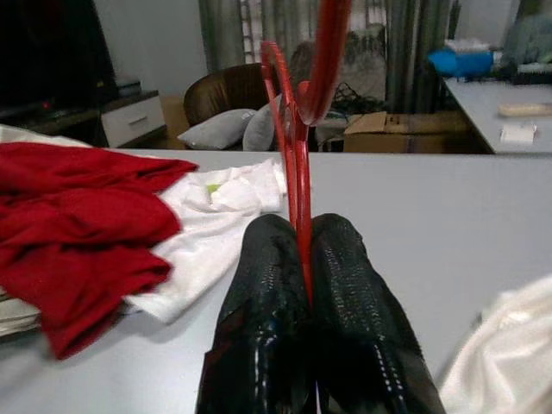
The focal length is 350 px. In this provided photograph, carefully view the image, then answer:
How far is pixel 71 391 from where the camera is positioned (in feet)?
0.82

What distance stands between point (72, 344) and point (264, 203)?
0.878 feet

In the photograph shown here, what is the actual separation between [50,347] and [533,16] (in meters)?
1.47

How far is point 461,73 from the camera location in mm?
1199

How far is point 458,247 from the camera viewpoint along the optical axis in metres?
0.37

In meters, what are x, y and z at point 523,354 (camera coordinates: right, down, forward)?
(0.172, 0.104, 0.244)

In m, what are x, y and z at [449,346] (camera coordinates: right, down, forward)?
(0.129, 0.105, 0.259)

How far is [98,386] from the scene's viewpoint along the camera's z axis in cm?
25.2

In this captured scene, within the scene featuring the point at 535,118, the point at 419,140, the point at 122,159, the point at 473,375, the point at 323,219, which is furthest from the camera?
the point at 419,140

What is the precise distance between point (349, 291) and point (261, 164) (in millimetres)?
536

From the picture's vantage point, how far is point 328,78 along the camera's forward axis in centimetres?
6.1

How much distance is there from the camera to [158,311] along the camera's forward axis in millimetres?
299

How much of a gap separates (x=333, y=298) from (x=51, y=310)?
285 millimetres

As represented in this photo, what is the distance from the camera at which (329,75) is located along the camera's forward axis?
0.06 meters

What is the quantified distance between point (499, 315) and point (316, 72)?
0.30 meters

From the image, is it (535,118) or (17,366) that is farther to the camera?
(535,118)

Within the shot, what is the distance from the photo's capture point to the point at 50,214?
318mm

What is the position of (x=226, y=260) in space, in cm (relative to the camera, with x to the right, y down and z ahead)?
(-5.3, 6.0, 37.3)

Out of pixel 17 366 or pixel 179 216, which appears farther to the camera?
pixel 179 216

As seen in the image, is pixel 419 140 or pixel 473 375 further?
pixel 419 140

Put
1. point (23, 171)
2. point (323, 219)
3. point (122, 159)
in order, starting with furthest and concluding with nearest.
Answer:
point (122, 159) > point (23, 171) > point (323, 219)

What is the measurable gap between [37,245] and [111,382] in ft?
0.43

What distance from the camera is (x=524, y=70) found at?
1.04m
